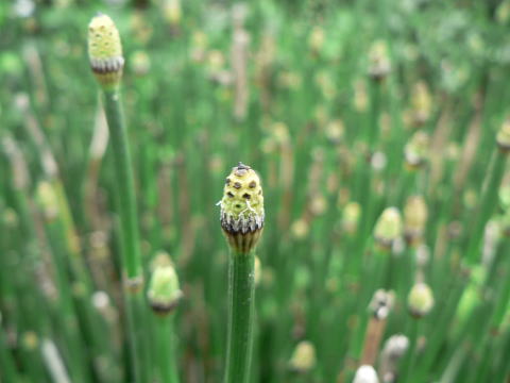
**Question:** Order the green stem at (123, 184) and the yellow-green cone at (242, 209) by distance to the camera: which is closest?
**Answer:** yellow-green cone

**Question:** The surface at (245, 294) is how far from the camera (centimetres)? Leave out the unit.
**Answer:** 16.7

**Question:** Estimate the distance from the camera to the surface at (237, 329). (in centimetres) Leave out the unit.
**Answer:** 17.4

**Question:** What's the camera's distance to the surface at (238, 300) (centimetres)? Leave out the unit.
**Answer:** 16.9

**Question:** What's the z-distance of the surface at (102, 67) from the camera (centimetres)? Leave out the unit.
**Answer:** 20.0

**Question:** Please compute the straight-line distance between the yellow-green cone at (242, 209) and the surface at (245, 294). (in centimetres) Leave out the unit.
**Answer:** 1.8

